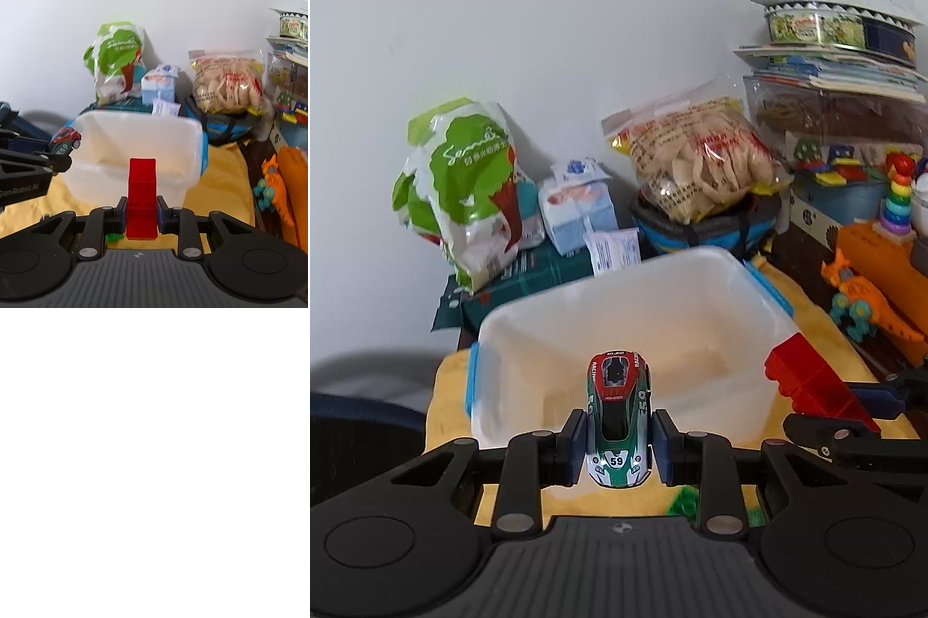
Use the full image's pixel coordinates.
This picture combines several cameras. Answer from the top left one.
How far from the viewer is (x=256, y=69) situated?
1.458 ft

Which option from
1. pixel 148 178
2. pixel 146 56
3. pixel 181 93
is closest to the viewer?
pixel 148 178

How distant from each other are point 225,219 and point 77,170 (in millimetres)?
247

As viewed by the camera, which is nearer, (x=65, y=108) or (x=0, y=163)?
(x=0, y=163)

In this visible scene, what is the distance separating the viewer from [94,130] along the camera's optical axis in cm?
41.3

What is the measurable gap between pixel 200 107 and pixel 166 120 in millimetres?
181

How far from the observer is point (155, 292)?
3.8 cm

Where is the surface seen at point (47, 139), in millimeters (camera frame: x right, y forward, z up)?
(-489, 709, 73)

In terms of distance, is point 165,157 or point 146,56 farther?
point 146,56

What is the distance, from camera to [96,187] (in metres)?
0.293

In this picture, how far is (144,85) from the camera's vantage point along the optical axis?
511 mm

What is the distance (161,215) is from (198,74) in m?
0.537

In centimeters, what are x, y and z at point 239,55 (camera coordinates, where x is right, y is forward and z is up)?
(31.5, 51.1, 35.7)

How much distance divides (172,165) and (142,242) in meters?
0.198

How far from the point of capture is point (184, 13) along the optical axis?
0.463 meters

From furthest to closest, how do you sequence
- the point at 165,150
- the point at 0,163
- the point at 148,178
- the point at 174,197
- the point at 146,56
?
the point at 146,56
the point at 165,150
the point at 174,197
the point at 148,178
the point at 0,163

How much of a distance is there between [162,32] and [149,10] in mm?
100

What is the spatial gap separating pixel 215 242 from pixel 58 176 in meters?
0.440

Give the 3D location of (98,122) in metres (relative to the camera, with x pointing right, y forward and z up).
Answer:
(-0.132, 0.406, 0.076)

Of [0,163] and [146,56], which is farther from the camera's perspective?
[146,56]

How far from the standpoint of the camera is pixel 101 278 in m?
0.041

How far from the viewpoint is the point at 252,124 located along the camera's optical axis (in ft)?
1.430

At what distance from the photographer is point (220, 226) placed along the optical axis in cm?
7.5
